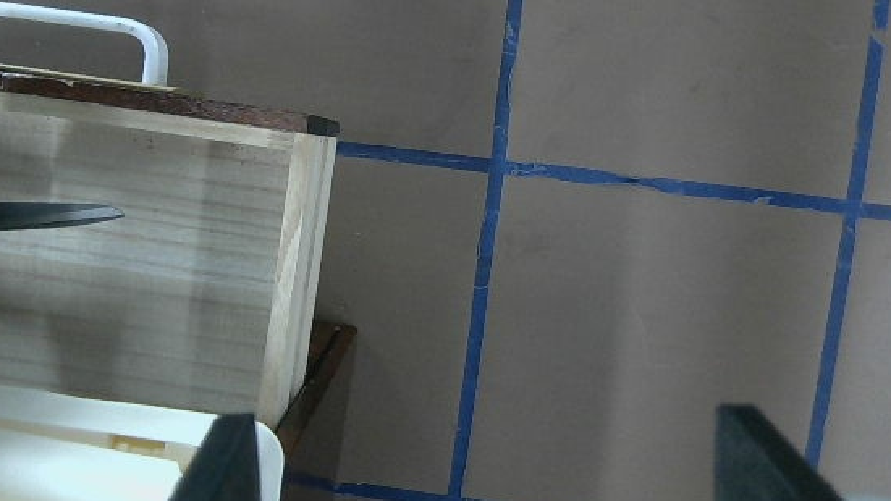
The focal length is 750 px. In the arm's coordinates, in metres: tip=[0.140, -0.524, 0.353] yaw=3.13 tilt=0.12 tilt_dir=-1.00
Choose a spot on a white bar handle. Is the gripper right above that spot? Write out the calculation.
White bar handle: pixel (154, 67)
Going straight down, the gripper lands at: (478, 240)
Error right in the image ≈ -0.156 m
Error up in the image ≈ 0.105 m
Image right, in the arm's axes = (cos(yaw), sin(yaw)) = (cos(3.13), sin(3.13)) = (-1.000, 0.012)
Image up, in the arm's axes = (-sin(yaw), cos(yaw)) = (-0.012, -1.000)
Move = error right × image right + error up × image up = -0.156 × (-1.000, 0.012) + 0.105 × (-0.012, -1.000) = (0.155, -0.107) m
Target = tip + move = (0.140, -0.524) + (0.155, -0.107) = (0.295, -0.631) m
Length of the move = √(0.155² + (-0.107)²) = 0.188 m
Lined up (within 0.02 m)? 0.188 ≥ 0.02, so no
